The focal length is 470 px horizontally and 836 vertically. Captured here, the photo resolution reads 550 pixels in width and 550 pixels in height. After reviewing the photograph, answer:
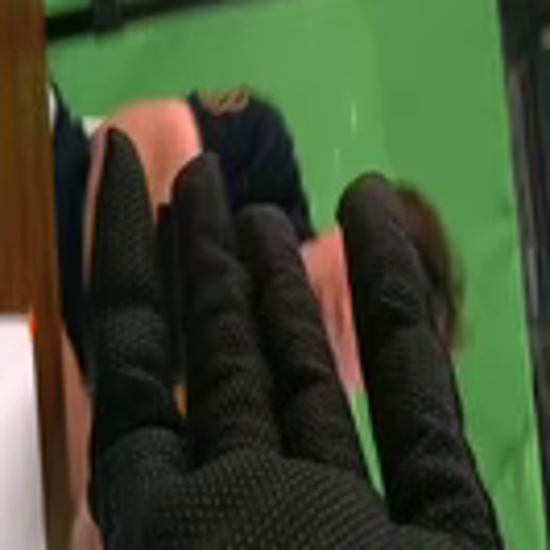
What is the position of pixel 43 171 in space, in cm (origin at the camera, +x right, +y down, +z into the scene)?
(-21.5, -5.4, 43.7)

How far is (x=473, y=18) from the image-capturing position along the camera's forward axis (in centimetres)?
142.2

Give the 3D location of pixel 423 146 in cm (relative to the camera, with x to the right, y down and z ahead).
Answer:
(44.9, -21.7, 138.7)

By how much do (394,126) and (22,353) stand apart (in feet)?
3.919

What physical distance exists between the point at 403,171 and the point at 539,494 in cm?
64.6

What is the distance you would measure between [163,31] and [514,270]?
111.8cm

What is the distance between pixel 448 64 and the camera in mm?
1408

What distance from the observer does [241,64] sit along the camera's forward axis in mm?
1380

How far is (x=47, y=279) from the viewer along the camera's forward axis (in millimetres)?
426

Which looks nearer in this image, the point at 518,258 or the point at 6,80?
the point at 6,80

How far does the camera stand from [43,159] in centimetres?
43.9

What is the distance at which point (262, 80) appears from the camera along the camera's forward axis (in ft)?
4.526

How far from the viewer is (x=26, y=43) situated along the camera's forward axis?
42.2 centimetres

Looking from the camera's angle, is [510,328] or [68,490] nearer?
[68,490]

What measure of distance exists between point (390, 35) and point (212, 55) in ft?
1.778

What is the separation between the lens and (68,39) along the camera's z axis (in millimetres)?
486

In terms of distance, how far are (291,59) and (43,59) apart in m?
1.004

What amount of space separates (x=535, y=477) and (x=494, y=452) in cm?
12.7

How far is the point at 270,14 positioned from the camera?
1394mm

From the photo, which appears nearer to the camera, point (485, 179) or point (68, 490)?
point (68, 490)

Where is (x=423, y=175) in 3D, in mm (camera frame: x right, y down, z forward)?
(446, -167, 1380)
